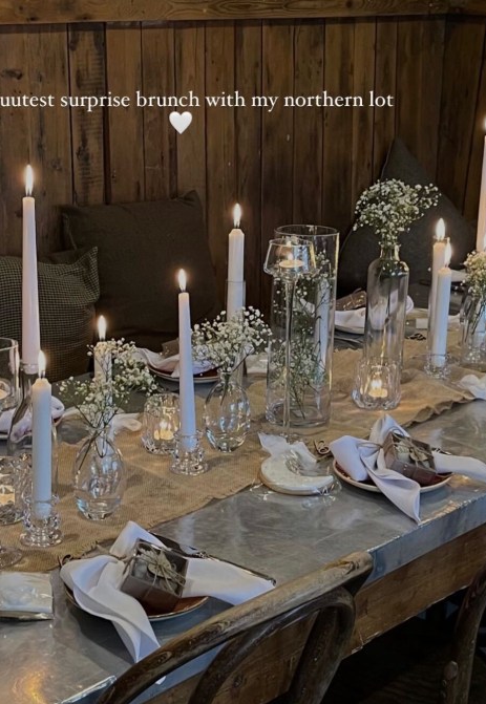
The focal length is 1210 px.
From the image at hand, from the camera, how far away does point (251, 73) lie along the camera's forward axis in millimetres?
3951

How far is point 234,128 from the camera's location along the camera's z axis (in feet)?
12.9

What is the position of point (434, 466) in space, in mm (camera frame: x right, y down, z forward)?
(316, 189, 1997)

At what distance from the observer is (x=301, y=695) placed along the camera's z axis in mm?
1468

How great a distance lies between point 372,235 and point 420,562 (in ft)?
7.87

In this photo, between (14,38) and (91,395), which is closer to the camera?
(91,395)

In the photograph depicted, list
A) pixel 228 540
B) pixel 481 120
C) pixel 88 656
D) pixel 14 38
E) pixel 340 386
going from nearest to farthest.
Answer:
pixel 88 656, pixel 228 540, pixel 340 386, pixel 14 38, pixel 481 120

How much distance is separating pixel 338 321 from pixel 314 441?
721 mm

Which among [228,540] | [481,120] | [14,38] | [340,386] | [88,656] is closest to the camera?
[88,656]

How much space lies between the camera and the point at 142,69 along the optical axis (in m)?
3.64

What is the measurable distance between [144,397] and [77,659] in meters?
0.98

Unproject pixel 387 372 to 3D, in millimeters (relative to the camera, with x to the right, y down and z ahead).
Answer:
(280, 41, 2336)

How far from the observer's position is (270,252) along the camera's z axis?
217cm

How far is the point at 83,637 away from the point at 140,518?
348mm

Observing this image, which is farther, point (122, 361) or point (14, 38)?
point (14, 38)

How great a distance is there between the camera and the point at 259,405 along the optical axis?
2351mm

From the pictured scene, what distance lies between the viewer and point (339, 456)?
6.61 feet

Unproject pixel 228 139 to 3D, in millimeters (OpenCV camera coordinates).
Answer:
(-47, -685, 3938)

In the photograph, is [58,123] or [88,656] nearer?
[88,656]

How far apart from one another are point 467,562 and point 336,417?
0.41 m

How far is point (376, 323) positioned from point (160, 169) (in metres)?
1.53

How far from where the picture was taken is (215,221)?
3.98 meters

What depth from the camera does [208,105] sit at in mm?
3845
